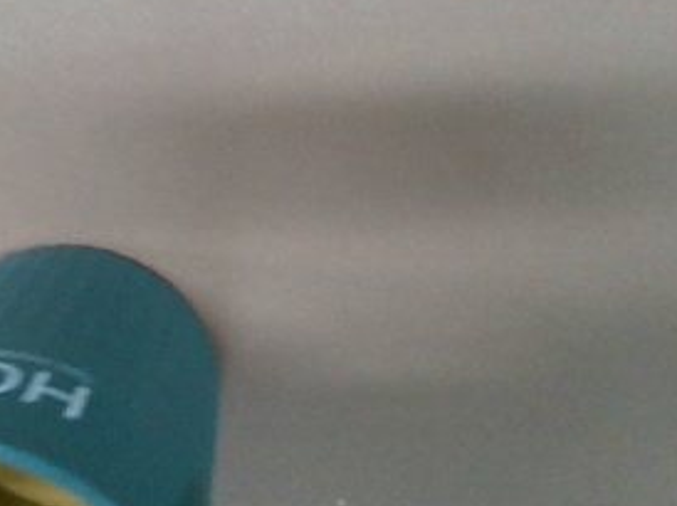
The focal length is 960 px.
I'd like the distance from the camera to pixel 455,272.
Answer: 235 mm
Tell me the distance from the viewpoint to pixel 487,206.
Answer: 230 mm
Checking: how far is pixel 510,253 from my camera right now?
Answer: 234 mm
How far into the scene is pixel 554,329, counting from the camera?
Answer: 241 mm
How far from pixel 394,45 is pixel 510,253?
Answer: 56 mm
How far into the scene is pixel 394,45, counting from the camera?
Answer: 217 mm
Guess how far pixel 539,62 is from the lens.
Answer: 220 mm
Pixel 458,146 — depth?
Answer: 225 mm
